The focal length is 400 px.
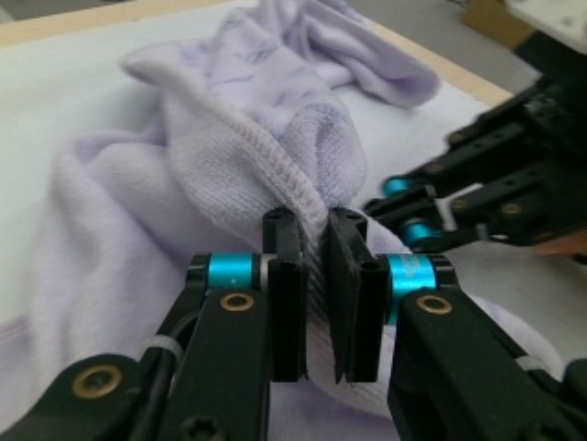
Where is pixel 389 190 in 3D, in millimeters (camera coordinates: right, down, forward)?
(52, -17, 220)

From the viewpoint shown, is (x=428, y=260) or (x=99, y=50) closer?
(x=428, y=260)

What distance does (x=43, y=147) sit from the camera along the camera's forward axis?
0.718ft

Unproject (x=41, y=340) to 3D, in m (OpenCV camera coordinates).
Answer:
(-0.086, 0.041, 0.130)

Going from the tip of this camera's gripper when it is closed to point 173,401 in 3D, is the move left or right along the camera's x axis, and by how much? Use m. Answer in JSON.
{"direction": "left", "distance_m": 0.018}

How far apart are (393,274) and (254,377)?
0.040 m

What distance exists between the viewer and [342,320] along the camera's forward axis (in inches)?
3.44

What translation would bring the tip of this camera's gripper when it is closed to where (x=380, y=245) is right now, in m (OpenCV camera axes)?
(0.025, 0.001, 0.020)

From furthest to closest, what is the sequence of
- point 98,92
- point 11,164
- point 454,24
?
point 454,24, point 98,92, point 11,164

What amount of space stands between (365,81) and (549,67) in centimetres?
18.1

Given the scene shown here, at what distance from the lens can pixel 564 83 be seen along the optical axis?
0.552 ft

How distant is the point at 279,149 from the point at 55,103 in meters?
0.203

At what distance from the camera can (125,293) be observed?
0.477ft

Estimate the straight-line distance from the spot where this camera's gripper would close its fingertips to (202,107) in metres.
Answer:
0.064

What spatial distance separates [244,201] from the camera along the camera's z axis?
0.119 m

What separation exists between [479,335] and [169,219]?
4.95 inches

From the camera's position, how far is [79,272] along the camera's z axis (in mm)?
158

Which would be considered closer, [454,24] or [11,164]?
[11,164]

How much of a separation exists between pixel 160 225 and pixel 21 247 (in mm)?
72

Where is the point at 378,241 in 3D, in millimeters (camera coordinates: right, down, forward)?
(28, 7, 133)

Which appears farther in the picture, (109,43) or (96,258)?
(109,43)

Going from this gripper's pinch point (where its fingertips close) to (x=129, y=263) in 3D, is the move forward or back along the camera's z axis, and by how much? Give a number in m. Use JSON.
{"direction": "forward", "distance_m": 0.042}

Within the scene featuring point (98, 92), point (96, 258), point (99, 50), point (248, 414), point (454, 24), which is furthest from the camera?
point (454, 24)

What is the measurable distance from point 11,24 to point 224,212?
34.5 centimetres

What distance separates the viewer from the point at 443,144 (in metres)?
0.318

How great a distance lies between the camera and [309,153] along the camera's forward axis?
13.2 cm

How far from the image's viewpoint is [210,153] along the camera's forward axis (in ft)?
0.412
